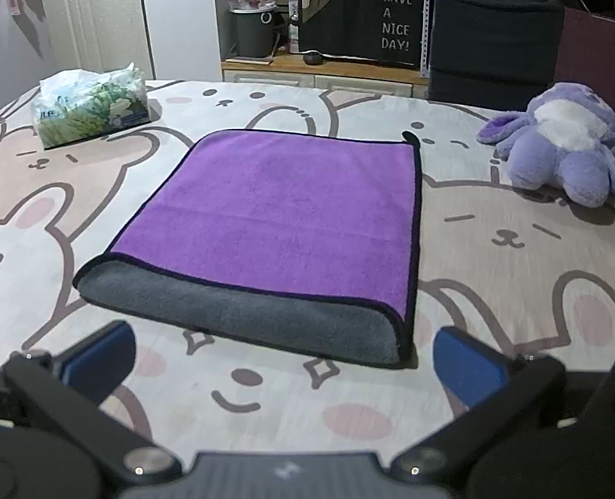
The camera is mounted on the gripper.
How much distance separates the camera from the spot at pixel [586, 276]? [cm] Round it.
approx. 40 centimetres
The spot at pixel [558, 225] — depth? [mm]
approx. 460 millimetres
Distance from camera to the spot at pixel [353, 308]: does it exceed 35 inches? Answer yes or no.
no
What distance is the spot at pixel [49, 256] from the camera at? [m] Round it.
approx. 0.43 metres
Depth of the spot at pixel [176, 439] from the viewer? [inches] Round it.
approx. 12 inches
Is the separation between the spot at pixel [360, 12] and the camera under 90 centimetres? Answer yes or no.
no
